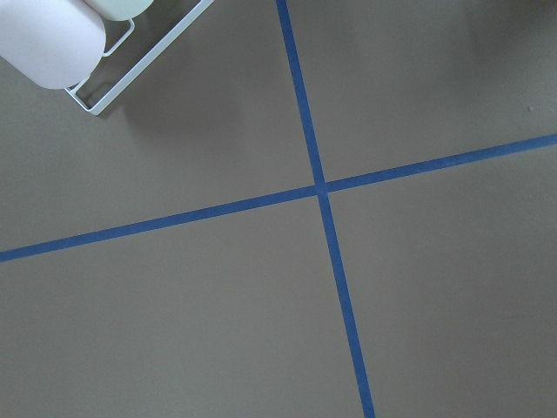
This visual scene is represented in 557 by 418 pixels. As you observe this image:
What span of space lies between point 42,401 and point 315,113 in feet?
1.276

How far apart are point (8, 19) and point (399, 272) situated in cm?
36.0

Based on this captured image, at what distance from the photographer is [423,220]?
37.8 cm

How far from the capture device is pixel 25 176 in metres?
0.406

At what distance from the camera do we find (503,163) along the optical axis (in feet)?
1.231

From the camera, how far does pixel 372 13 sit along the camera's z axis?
0.388 metres

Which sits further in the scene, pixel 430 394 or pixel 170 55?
pixel 170 55

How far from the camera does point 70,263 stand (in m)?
0.400

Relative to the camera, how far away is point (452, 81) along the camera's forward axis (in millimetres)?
381

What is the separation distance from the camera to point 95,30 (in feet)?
0.998

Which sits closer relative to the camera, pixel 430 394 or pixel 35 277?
pixel 430 394

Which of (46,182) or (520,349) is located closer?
(520,349)

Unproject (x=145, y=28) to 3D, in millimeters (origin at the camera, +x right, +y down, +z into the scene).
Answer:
(-132, -181, 400)

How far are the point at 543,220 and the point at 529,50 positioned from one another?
0.159 meters

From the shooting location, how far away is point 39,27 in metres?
0.274

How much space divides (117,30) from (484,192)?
38.5cm

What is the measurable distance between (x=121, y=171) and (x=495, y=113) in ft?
1.187

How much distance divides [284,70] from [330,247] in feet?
0.577

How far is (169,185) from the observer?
0.396 meters

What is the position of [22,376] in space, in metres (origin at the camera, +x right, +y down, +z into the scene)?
(-0.255, 0.164, 0.400)

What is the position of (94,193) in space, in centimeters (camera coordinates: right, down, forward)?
(-18.2, -1.7, 40.0)
